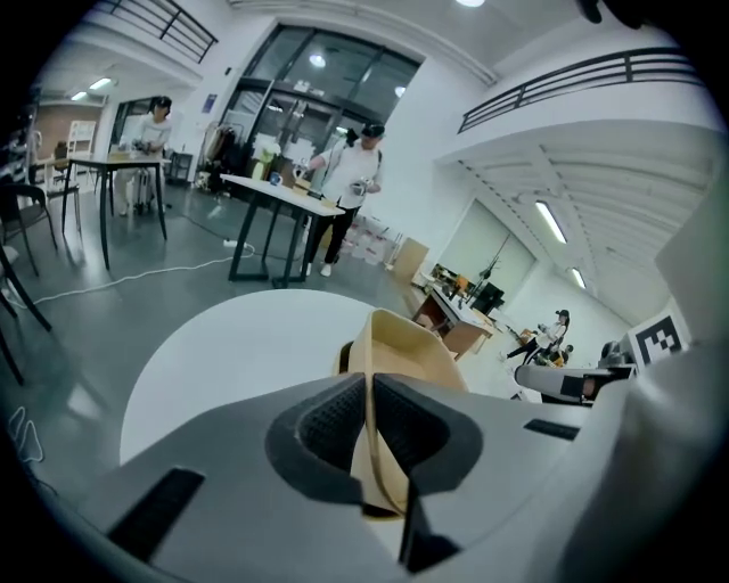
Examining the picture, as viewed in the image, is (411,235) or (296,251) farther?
(411,235)

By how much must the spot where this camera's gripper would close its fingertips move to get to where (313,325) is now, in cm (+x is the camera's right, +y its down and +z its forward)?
(-9.5, 0.5, 16.0)

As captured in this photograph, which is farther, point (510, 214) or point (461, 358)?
point (510, 214)

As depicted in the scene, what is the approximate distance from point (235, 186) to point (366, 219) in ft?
9.802

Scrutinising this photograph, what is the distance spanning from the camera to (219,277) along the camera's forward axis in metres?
1.072

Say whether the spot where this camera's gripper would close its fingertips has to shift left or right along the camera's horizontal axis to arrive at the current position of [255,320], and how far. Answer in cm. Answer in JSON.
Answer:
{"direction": "left", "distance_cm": 16.7}

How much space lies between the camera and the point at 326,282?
1.766 m

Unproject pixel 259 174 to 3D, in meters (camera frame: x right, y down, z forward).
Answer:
(-0.716, -0.760, 0.904)

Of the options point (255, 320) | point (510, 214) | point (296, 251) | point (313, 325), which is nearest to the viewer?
point (255, 320)

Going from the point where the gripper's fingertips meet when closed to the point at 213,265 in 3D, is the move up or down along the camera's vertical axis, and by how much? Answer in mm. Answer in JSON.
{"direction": "up", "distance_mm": 246}

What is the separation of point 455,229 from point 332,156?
10.317ft

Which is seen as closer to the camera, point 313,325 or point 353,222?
point 313,325

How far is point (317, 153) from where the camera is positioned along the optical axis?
108.69 inches

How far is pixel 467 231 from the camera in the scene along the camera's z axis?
3.580 meters

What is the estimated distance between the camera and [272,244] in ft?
6.443

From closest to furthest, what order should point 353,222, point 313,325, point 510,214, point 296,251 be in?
point 313,325 → point 296,251 → point 353,222 → point 510,214

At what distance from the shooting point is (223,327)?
18.0 centimetres

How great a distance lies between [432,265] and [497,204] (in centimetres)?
217.6

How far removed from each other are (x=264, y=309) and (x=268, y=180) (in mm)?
3938

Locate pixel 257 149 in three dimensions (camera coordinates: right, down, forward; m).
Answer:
(-2.183, -2.796, 2.524)

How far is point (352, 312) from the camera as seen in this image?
34.6cm

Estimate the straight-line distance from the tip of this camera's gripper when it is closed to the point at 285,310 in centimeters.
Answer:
20.9

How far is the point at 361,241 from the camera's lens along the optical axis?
9.657 feet

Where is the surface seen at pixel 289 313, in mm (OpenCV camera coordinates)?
(-125, 39, 262)

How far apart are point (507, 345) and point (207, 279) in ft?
18.664

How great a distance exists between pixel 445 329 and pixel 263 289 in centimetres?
171.2

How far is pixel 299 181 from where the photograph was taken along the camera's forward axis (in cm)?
111.9
